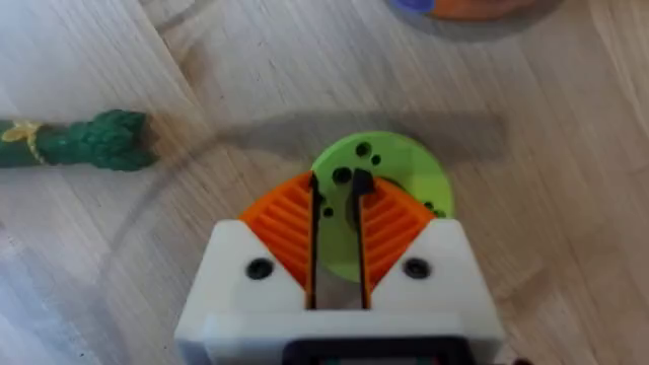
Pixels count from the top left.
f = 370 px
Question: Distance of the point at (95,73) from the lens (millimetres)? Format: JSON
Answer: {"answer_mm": 215}

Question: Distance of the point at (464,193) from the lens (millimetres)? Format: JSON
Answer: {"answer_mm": 236}

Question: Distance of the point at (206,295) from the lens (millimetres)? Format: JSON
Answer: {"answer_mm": 131}

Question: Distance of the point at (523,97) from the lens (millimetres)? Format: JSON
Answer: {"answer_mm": 234}

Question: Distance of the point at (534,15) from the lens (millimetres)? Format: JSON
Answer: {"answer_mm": 231}

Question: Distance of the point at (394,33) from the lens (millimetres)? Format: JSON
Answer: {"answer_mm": 226}

